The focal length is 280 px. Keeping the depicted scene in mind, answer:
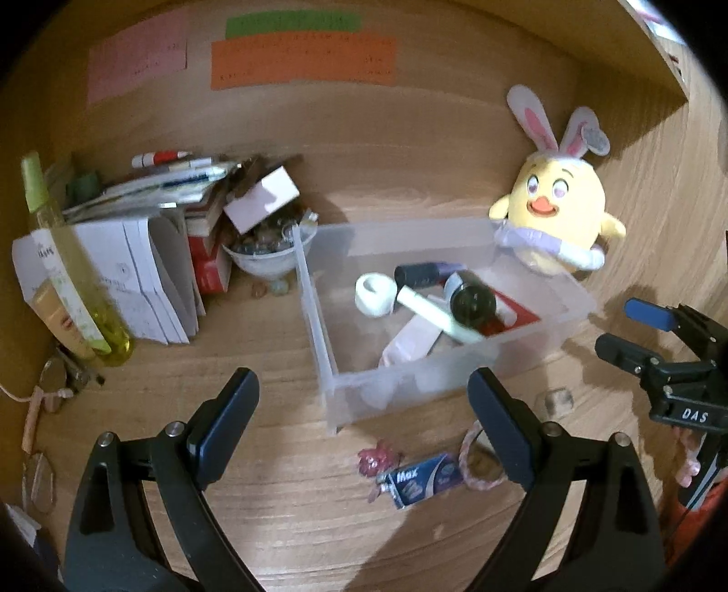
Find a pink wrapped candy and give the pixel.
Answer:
(375, 460)

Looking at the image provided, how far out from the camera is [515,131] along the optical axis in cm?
32.2

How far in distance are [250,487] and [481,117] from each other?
1.546 feet

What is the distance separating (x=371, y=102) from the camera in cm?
27.0

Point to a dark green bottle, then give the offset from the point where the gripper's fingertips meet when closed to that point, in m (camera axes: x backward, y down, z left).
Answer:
(473, 303), offset (-0.092, -0.028, -0.093)

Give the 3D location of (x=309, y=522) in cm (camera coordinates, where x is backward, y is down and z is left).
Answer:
(-13.3, 14.7, 3.5)

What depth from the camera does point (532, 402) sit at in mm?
206

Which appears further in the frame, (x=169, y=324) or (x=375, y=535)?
(x=169, y=324)

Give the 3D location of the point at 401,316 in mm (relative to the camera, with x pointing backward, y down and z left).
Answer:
(-276, 22, -38)

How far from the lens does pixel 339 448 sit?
0.581ft

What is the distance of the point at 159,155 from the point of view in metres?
0.226

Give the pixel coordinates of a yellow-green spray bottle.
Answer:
[68,263]

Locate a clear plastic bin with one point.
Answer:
(327, 364)

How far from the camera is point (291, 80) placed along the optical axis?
0.760 ft

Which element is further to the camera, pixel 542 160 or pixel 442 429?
pixel 542 160

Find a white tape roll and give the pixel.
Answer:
(373, 293)

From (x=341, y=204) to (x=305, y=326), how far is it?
0.175 metres

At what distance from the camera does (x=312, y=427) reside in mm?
188

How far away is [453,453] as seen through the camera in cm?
17.6

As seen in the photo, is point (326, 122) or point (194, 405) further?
point (326, 122)

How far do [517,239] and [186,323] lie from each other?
1.222ft

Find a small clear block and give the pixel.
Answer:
(555, 401)

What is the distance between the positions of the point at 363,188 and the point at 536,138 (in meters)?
0.274
